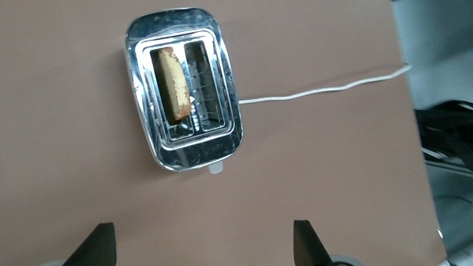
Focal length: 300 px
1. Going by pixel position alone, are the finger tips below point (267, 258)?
No
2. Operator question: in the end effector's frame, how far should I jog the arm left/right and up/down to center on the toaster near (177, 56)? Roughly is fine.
Left: 0.06 m, then up: 0.12 m
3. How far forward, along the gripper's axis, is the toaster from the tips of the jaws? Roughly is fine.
0.31 m
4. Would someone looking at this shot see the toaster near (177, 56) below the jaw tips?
No
